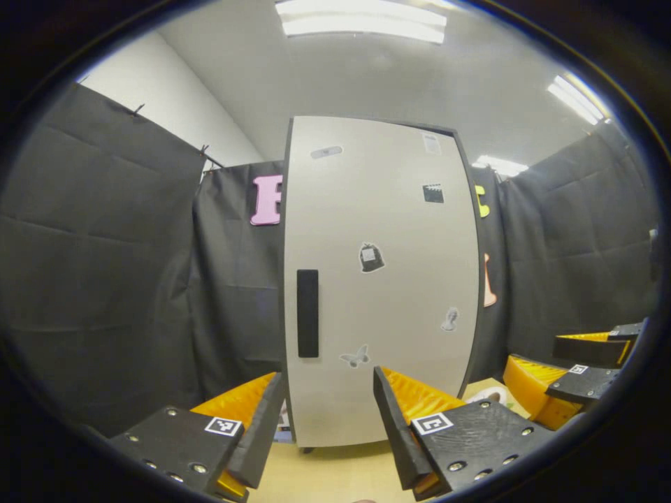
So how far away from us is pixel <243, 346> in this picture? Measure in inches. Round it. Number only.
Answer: 35
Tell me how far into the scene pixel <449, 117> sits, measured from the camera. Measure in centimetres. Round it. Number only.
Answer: 166
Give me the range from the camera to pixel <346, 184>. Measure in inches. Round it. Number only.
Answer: 15
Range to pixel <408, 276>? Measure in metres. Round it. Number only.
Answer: 0.37
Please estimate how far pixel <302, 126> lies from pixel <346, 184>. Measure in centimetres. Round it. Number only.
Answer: 19
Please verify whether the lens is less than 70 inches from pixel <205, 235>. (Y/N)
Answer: Y.
